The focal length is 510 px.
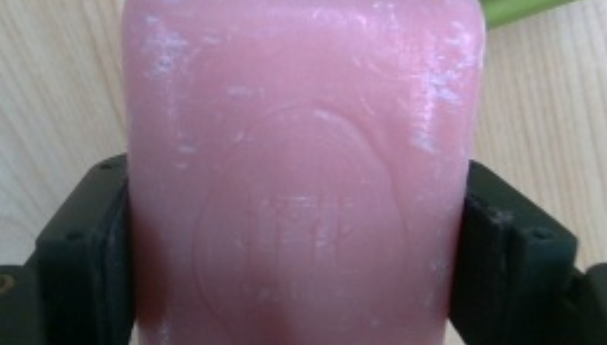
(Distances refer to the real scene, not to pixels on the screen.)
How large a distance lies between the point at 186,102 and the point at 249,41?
0.036 feet

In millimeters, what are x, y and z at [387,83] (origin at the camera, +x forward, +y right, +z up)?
(64, 10, 11)

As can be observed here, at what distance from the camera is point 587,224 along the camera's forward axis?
0.196 meters

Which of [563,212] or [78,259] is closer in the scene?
[78,259]

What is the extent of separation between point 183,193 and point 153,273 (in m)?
0.013

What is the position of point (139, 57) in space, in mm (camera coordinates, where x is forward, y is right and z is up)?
(63, -21, 15)

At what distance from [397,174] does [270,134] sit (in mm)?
17

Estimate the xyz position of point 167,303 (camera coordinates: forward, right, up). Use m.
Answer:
(0.071, -0.020, -0.019)

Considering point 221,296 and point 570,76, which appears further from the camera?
point 570,76

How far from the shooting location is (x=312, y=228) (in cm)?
6.8

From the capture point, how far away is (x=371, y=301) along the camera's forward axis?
0.234 feet

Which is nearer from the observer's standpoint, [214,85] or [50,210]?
[214,85]

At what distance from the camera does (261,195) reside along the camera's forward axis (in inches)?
2.63

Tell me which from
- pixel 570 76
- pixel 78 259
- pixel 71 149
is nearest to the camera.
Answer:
pixel 78 259

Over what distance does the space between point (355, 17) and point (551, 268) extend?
41 mm

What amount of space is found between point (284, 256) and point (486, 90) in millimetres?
133

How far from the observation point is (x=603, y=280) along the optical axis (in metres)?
0.068

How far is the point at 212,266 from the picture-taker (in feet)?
0.227

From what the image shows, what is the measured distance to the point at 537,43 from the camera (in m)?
0.180

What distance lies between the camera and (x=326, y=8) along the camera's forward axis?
6.2cm

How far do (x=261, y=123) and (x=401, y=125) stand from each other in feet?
0.058

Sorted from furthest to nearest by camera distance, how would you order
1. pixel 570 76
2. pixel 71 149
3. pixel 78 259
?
pixel 570 76 > pixel 71 149 > pixel 78 259

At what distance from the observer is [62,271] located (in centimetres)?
6.1
